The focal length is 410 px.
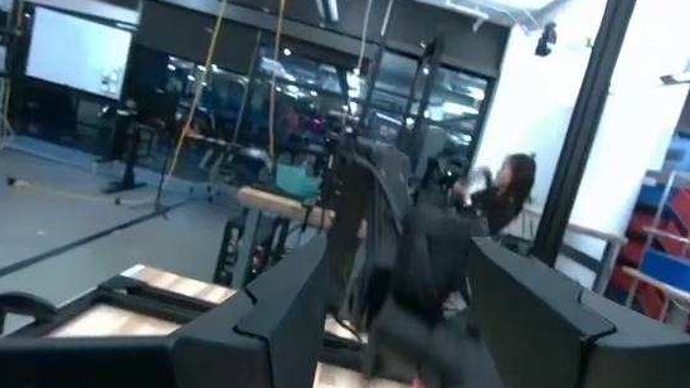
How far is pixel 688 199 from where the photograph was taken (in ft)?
11.993

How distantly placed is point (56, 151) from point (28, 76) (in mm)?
844

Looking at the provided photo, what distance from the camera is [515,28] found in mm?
4781

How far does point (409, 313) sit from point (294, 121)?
4.496 meters

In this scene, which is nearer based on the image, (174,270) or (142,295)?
(142,295)

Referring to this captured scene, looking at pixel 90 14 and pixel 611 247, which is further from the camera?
pixel 90 14

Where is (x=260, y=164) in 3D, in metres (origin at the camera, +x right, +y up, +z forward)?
(-0.840, 0.295, 4.088)

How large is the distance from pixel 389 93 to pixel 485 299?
188.74 inches

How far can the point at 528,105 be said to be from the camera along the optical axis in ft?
15.996

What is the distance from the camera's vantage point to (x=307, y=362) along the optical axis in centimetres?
8.4

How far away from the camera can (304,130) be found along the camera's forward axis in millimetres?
4690

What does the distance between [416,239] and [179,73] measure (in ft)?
15.781

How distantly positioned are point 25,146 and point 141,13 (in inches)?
77.36

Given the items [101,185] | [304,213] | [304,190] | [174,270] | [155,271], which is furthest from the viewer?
[101,185]

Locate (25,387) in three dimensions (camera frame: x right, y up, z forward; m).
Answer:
(-0.029, -0.017, 0.038)

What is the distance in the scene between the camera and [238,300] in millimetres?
72

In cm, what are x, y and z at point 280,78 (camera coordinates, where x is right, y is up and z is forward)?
(-72.7, 129.9, 460.0)

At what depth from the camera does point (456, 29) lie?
477.9cm

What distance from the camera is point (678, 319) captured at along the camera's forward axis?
334.6cm

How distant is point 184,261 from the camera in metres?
3.020

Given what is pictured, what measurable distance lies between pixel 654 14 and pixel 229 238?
3.920m

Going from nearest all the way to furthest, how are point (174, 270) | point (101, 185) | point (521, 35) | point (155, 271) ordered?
point (155, 271) < point (174, 270) < point (101, 185) < point (521, 35)

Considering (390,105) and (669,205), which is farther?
(390,105)
